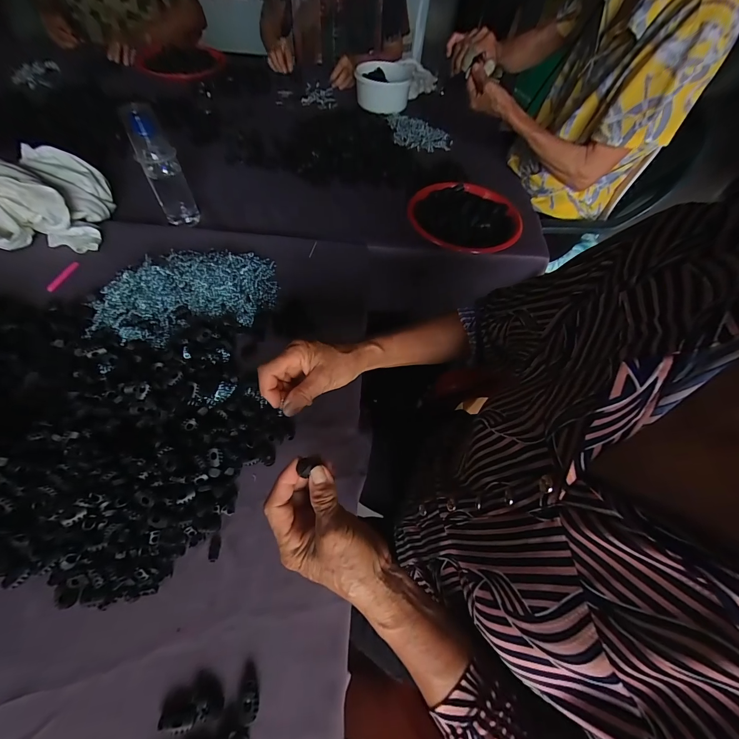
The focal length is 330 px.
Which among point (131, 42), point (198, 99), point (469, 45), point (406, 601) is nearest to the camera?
point (406, 601)

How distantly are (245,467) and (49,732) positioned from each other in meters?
0.25

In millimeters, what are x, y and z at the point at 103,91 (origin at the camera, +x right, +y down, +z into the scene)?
(-766, -800, 946)

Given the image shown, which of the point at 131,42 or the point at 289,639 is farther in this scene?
the point at 131,42

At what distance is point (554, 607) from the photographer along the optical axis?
0.19m

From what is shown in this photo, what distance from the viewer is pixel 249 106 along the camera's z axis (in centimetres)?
94.7

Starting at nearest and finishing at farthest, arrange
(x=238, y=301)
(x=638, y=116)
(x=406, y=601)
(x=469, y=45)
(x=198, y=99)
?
1. (x=406, y=601)
2. (x=238, y=301)
3. (x=638, y=116)
4. (x=469, y=45)
5. (x=198, y=99)

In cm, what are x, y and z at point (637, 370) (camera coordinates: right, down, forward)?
(14.1, 0.0, 17.3)

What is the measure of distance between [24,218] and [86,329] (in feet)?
0.91

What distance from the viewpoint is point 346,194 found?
78.2 centimetres

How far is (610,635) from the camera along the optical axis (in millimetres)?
164

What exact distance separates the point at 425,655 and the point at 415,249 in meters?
0.60

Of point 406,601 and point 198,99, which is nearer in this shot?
point 406,601

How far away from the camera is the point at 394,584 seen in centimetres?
26.1

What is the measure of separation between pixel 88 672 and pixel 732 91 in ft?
4.42

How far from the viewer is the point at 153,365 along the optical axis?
41.3 cm

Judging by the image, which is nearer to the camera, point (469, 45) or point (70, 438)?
point (70, 438)

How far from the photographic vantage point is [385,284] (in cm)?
69.1

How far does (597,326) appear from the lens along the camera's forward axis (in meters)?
0.24

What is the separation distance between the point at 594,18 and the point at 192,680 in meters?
1.23

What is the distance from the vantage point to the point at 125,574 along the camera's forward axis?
12.36 inches

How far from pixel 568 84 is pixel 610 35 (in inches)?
4.60

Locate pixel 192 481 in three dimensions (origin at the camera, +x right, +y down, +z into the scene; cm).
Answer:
(-19.3, 12.2, 35.9)
